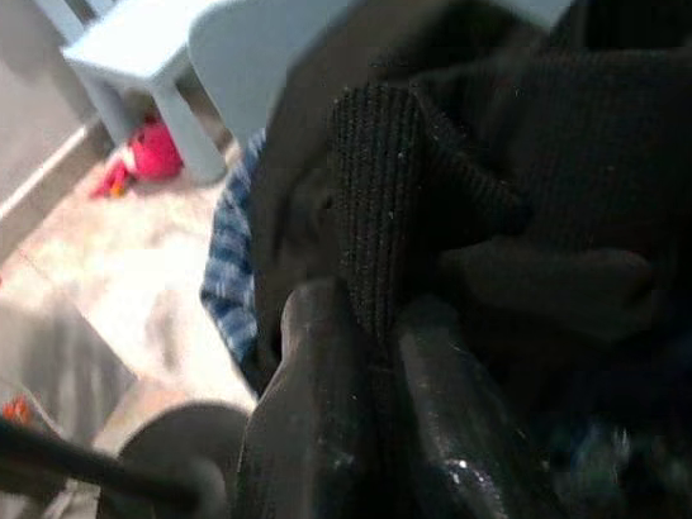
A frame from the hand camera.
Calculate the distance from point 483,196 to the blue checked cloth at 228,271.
0.166 m
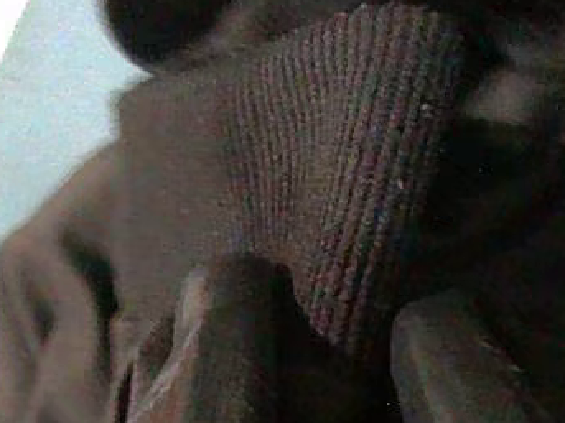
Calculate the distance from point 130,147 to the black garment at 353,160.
0.061 m
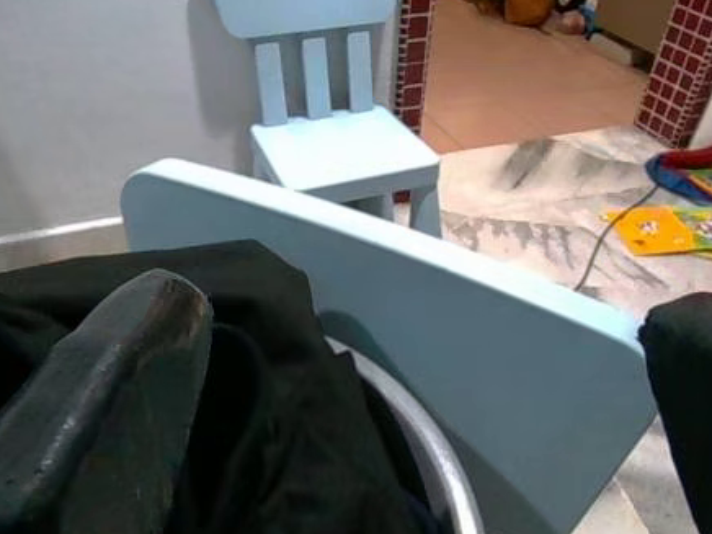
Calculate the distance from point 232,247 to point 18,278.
0.103 m
